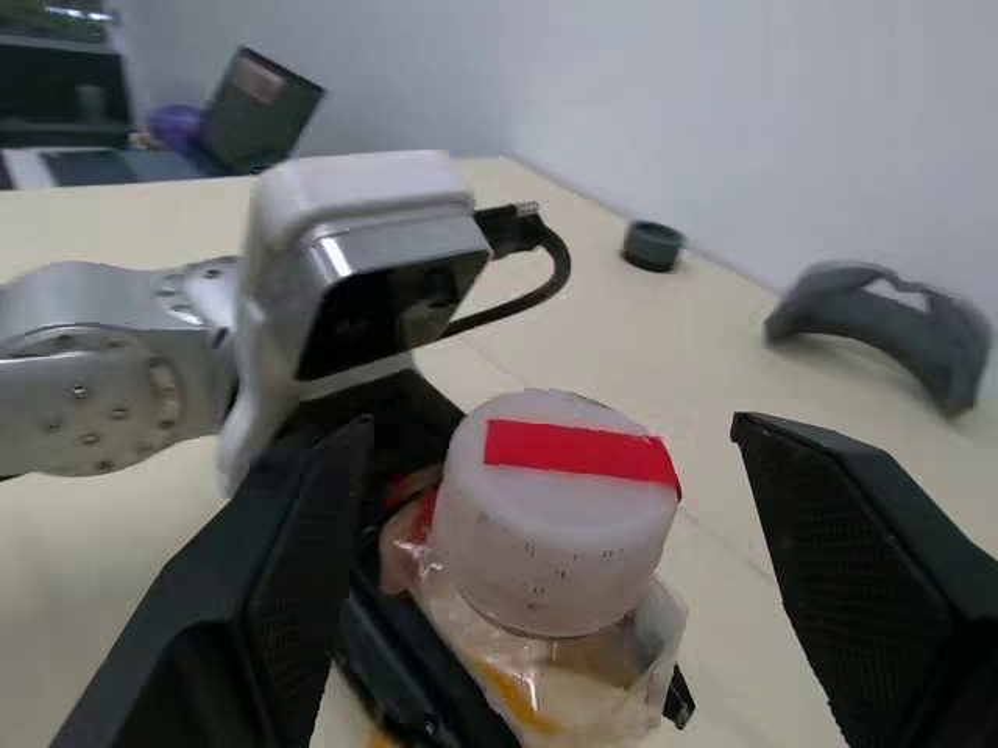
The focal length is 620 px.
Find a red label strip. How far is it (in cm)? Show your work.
Position in the image: (515, 443)
Edges: (485, 436), (673, 466)
Apparent size = √((673 - 485)² + (466 - 436)²) = 190 px
Real size ≈ 3.4 cm
Depth = focal length × real size / apparent size = 620 × 3.4 / 190 = 11.1 cm
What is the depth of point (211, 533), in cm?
6.5
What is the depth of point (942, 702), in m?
0.060
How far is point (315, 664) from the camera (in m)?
0.073
